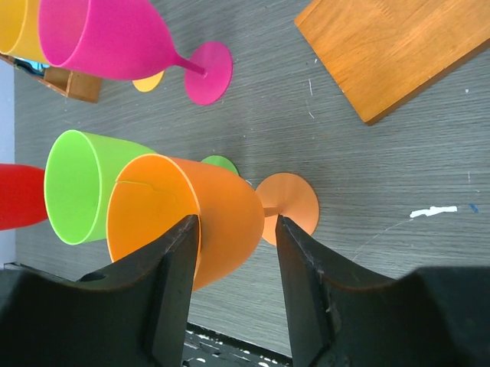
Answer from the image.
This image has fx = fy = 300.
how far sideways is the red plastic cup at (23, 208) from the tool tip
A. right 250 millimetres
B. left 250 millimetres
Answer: B
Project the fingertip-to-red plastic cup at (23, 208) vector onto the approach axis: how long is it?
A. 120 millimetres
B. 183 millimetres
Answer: A
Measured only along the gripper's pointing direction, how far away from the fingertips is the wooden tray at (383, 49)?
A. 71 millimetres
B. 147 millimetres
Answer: B
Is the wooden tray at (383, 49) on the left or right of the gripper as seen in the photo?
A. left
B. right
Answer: B
